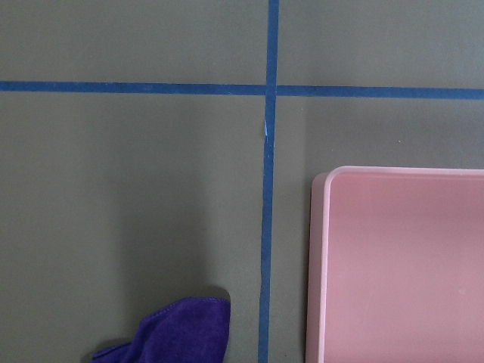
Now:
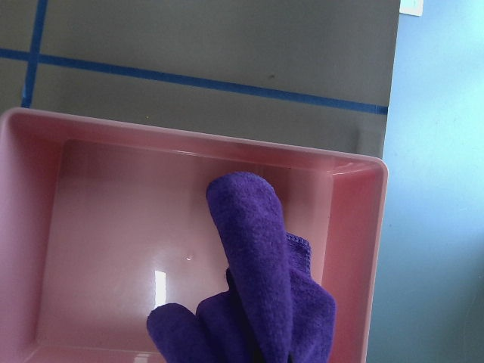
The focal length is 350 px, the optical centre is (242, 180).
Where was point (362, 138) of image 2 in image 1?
out of view
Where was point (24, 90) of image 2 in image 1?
[266, 128]
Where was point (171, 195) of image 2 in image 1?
[433, 226]
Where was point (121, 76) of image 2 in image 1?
[366, 99]
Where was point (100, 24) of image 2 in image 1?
[338, 42]
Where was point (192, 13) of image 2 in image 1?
[440, 13]
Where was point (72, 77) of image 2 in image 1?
[314, 107]
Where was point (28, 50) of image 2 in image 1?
[264, 82]
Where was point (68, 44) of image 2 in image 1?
[306, 70]
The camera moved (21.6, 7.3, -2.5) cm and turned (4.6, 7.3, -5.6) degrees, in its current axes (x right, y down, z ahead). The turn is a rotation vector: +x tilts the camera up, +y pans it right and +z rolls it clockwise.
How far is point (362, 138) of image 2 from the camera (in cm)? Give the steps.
Match in image 1: out of view, so can't triangulate
Depth: about 41.3 cm
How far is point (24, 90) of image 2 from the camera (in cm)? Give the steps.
Match in image 1: (266, 128)
Lens distortion: small
Without the rotation = (266, 128) rotated by (-4.6, -7.3, 5.6) degrees = (225, 157)
Shift in x = 225 - 24 = 201 px
Pixels from centre = 225 - 242 = -17 px
Depth = (focal length * move right - pixels from centre * move ahead) / shift = (350 * 21.6 - (-17) * (-2.5)) / 201 = (7560 - 42.5) / 201 = 7517.5 / 201 = 37.4 cm
